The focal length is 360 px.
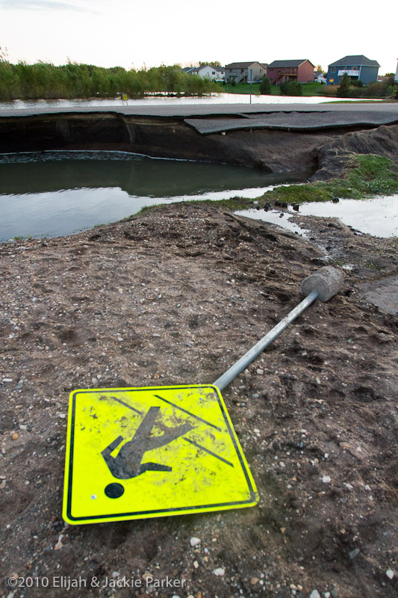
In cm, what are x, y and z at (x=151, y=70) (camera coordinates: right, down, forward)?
(-365, -1742, 2712)

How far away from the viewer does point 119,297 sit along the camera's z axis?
3.86 metres

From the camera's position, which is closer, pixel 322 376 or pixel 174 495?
pixel 174 495

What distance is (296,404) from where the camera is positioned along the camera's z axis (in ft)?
8.65

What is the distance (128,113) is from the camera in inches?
528

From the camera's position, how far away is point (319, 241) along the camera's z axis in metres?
5.96

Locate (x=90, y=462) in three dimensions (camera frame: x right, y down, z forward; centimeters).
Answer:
(-63, 94, 205)

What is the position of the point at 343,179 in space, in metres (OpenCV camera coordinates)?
(3.68, -3.06, 9.07)

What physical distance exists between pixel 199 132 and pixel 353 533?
12.3m

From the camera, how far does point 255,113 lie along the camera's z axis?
13.6m

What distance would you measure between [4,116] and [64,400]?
573 inches

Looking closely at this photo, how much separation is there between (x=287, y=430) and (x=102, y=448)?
1.21 metres

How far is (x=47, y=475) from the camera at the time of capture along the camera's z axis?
206cm

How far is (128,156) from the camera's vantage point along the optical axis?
1320 centimetres

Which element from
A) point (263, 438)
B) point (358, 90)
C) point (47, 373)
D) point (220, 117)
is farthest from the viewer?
point (358, 90)

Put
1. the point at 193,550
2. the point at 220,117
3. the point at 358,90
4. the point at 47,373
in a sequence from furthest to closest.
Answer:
the point at 358,90, the point at 220,117, the point at 47,373, the point at 193,550

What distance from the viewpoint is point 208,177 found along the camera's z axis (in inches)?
412

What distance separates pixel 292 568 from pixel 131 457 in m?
1.00

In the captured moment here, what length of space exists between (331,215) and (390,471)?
586cm

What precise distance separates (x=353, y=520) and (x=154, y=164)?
472 inches

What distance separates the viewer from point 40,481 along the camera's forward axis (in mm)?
2023

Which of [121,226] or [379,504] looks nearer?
[379,504]
